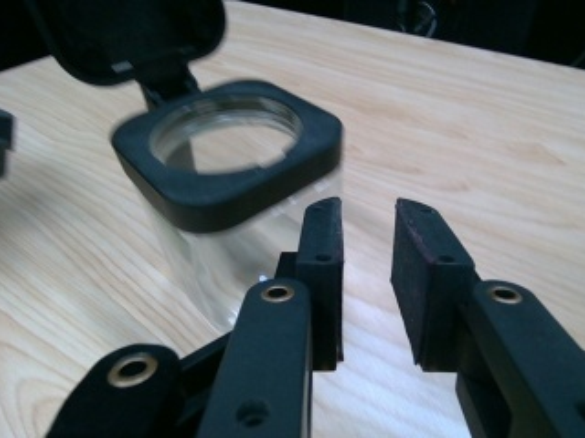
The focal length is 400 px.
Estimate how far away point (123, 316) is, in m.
0.186
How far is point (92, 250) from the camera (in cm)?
21.7
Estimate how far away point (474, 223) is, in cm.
22.8
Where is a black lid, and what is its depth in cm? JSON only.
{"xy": [112, 37], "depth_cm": 15.4}
